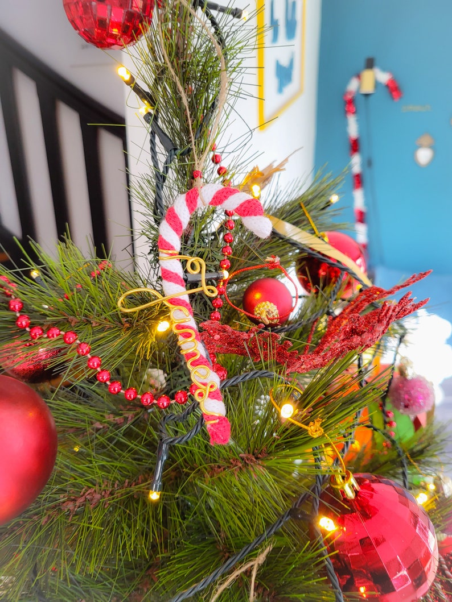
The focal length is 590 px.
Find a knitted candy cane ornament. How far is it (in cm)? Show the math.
Position in the image: (183, 303)
Edge pixels: (203, 187), (210, 441)
Apparent size = √((210 − 203)² + (441 − 187)²) = 254 px
Actual size ≈ 13.6 cm
Depth = focal length × actual size ÷ apparent size = 590 × 13.6 ÷ 254 = 31.6 cm
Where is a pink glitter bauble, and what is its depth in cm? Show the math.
Position in the image: (411, 395)
Edge pixels: (389, 388), (434, 401)
Apparent size = √((434 − 389)² + (401 − 388)²) = 47 px
Actual size ≈ 4.3 cm
Depth = focal length × actual size ÷ apparent size = 590 × 4.3 ÷ 47 = 54.0 cm
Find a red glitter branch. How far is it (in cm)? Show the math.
Position in the image: (333, 338)
Edge pixels: (210, 353), (427, 300)
Apparent size = √((427 − 210)² + (353 − 300)²) = 223 px
Actual size ≈ 13.4 cm
Depth = focal length × actual size ÷ apparent size = 590 × 13.4 ÷ 223 = 35.5 cm
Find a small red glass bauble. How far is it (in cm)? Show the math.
Position in the image: (331, 273)
Edge pixels: (300, 284), (361, 246)
Apparent size = √((361 − 300)² + (284 − 246)²) = 72 px
Actual size ≈ 6.6 cm
Depth = focal length × actual size ÷ apparent size = 590 × 6.6 ÷ 72 = 54.1 cm
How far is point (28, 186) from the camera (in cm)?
55.9
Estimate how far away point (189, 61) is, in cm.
34.8
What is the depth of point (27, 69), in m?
0.520
